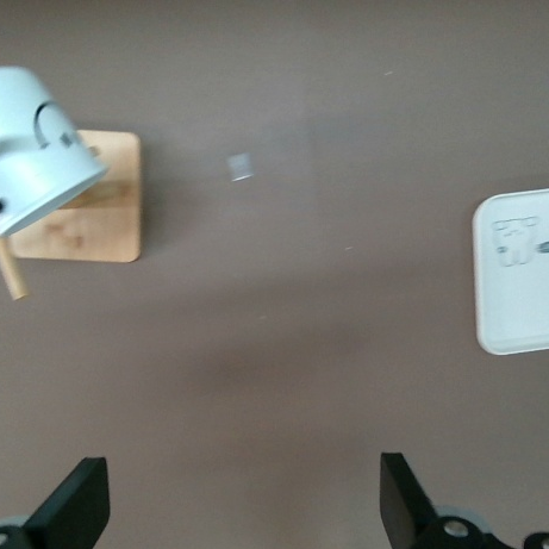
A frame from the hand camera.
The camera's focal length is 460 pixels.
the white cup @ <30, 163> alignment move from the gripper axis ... Left 15.3 cm, then up 13.4 cm.
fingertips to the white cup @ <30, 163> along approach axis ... 15.1 cm.
